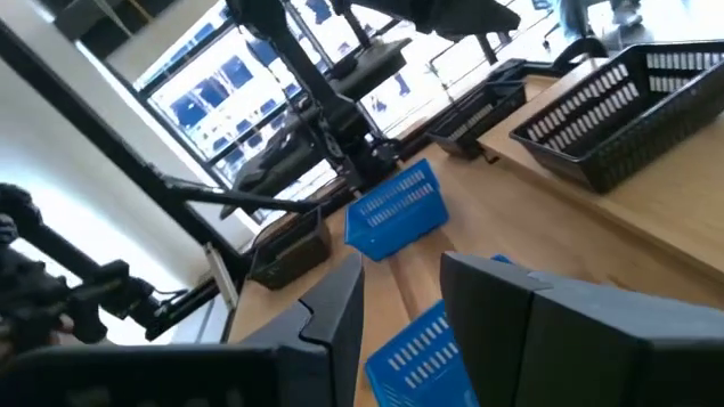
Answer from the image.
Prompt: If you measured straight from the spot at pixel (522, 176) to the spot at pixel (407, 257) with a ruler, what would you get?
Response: about 7.2 inches

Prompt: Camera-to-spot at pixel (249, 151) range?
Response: about 145.6 inches

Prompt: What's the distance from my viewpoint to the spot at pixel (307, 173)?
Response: about 44.8 inches

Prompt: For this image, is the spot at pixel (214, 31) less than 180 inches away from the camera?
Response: yes

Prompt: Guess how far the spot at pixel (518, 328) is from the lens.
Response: about 2.5 inches

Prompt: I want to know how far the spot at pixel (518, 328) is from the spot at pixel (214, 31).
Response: about 148.9 inches

